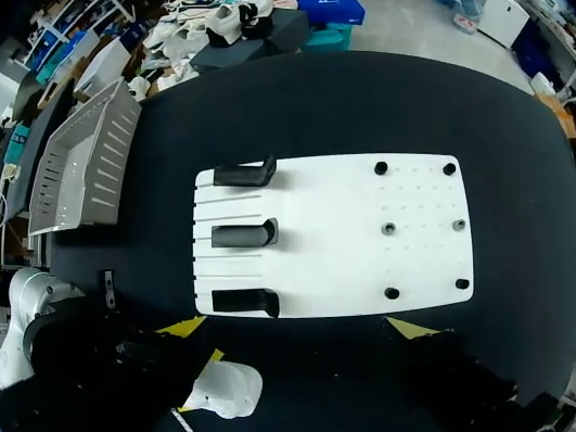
The distance from the white board at column 380, row 258 to the white earbud case at column 225, row 389 is 0.169 meters.
The spot at pixel column 451, row 135 and the spot at pixel column 422, row 248 are 0.150 meters apart.
Of the pair the white board at column 380, row 258 and the spot at pixel column 220, row 410, the one farther out is the white board at column 380, row 258.
The Euclidean distance from the spot at pixel column 314, row 86 to the spot at pixel column 255, row 226 measures 0.193 meters.
The distance between the lens and the white earbud case at column 225, row 389 is 0.089 meters.
